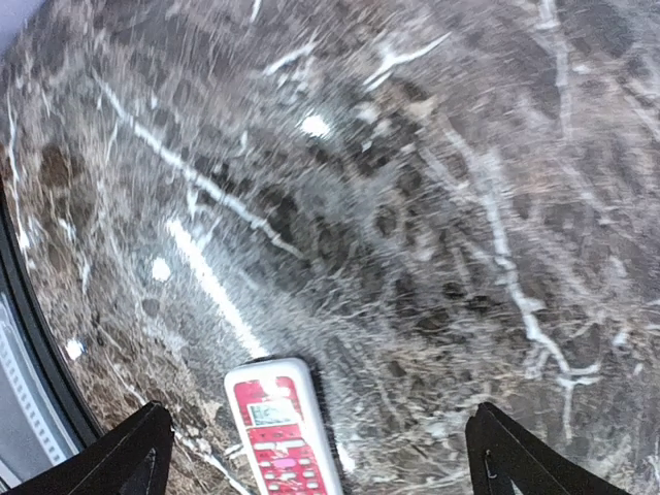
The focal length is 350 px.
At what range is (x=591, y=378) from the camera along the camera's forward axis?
171 millimetres

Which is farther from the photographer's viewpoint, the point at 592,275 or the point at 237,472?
the point at 237,472

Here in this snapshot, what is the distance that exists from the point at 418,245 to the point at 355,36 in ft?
0.486

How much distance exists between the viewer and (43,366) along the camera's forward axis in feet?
0.866

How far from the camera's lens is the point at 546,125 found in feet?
0.604

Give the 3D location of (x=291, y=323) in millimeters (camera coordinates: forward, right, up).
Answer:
(213, -18, -46)

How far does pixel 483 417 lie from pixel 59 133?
39.1cm

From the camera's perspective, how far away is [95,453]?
60 mm

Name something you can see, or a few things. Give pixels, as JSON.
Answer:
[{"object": "pale window", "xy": [270, 415]}]

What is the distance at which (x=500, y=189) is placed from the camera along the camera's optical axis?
0.623ft

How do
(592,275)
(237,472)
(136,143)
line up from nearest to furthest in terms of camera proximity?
(592,275)
(237,472)
(136,143)

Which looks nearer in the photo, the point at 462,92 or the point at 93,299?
the point at 462,92

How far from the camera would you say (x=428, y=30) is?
0.202 metres

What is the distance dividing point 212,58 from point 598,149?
28.2 centimetres

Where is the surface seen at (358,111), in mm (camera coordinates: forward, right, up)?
(210, 24, 86)

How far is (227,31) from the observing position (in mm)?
234

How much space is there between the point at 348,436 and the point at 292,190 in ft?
0.525

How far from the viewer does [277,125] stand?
221mm
